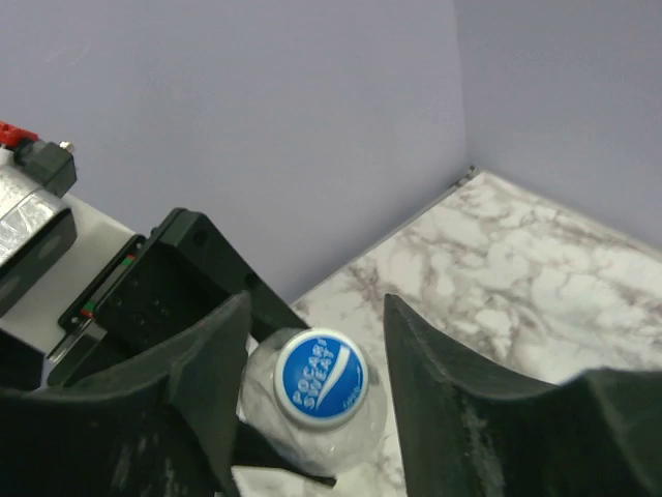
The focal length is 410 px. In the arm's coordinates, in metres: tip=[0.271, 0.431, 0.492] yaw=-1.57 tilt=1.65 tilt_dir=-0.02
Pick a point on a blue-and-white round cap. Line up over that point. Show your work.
Blue-and-white round cap: at (321, 375)
Spot straight below the gripper: (335, 336)
Error right in the image ≈ -0.006 m
Error up in the image ≈ -0.016 m
Image right, in the arm's axes = (cos(yaw), sin(yaw)) = (cos(-1.57), sin(-1.57)) = (0.001, -1.000)
Image up, in the arm's axes = (-sin(yaw), cos(yaw)) = (1.000, 0.001)
Move = error right · image right + error up · image up = -0.006 · (0.001, -1.000) + (-0.016) · (1.000, 0.001) = (-0.016, 0.006) m
Target = tip + move = (0.271, 0.431) + (-0.016, 0.006) = (0.255, 0.437) m
Length of the move = √((-0.016)² + 0.006²) = 0.017 m
Lined up to begin with (within 0.02 m)? 0.017 < 0.02, so yes
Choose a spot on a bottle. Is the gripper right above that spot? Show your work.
Bottle: at (313, 393)
Spot straight below the gripper: (335, 336)
Error right in the image ≈ -0.008 m
Error up in the image ≈ -0.024 m
Image right, in the arm's axes = (cos(yaw), sin(yaw)) = (cos(-1.57), sin(-1.57)) = (0.001, -1.000)
Image up, in the arm's axes = (-sin(yaw), cos(yaw)) = (1.000, 0.001)
Move = error right · image right + error up · image up = -0.008 · (0.001, -1.000) + (-0.024) · (1.000, 0.001) = (-0.024, 0.008) m
Target = tip + move = (0.271, 0.431) + (-0.024, 0.008) = (0.247, 0.439) m
Length of the move = √((-0.024)² + 0.008²) = 0.025 m
Lined up (within 0.02 m)? 0.025 ≥ 0.02, so no
